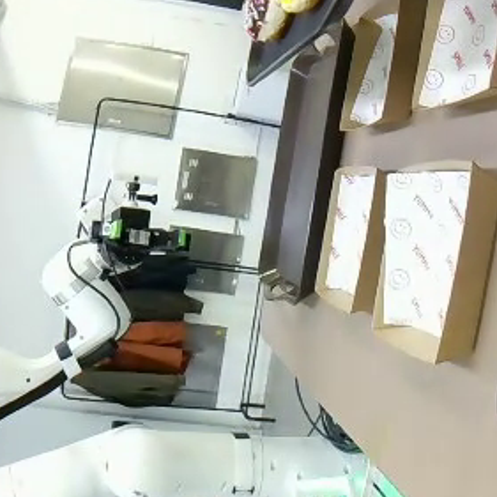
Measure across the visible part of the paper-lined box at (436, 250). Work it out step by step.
Physical span ≈ 15.3 cm
Edge pixels: (423, 359), (448, 161)
Apparent span = √((448 − 423)² + (359 − 161)²) = 200 px
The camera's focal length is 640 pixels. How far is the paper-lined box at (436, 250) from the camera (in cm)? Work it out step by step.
Distance from the camera = focal length × physical span ÷ apparent span = 640 × 15.3 ÷ 200 = 49.0 cm
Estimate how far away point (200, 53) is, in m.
4.27
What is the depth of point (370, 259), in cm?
60.6
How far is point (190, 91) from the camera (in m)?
4.29
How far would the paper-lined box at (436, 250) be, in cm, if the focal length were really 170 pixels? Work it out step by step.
Distance from the camera = focal length × physical span ÷ apparent span = 170 × 15.3 ÷ 200 = 13.0 cm
